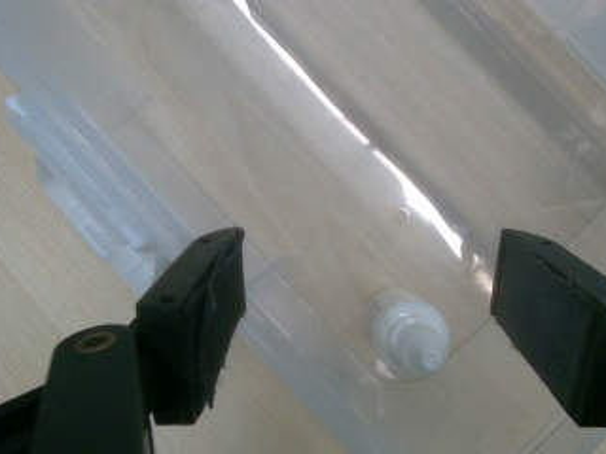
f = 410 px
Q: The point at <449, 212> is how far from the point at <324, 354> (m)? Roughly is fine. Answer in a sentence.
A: A straight line from the point at <324, 354> to the point at <449, 212> would be 0.10 m long.
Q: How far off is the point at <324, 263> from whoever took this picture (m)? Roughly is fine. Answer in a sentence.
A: The point at <324, 263> appears at a camera distance of 0.22 m.
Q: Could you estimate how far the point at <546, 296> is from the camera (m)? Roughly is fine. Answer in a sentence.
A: The image puts the point at <546, 296> at a depth of 0.08 m.
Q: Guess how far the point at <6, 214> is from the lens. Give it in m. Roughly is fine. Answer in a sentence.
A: The z-distance from the camera to the point at <6, 214> is 0.23 m.
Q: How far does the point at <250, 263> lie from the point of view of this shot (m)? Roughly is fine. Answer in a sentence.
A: Relative to the camera, the point at <250, 263> sits at a depth of 0.22 m.
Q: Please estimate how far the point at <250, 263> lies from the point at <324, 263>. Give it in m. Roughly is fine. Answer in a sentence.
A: As the crow flies, the point at <250, 263> to the point at <324, 263> is 0.04 m.
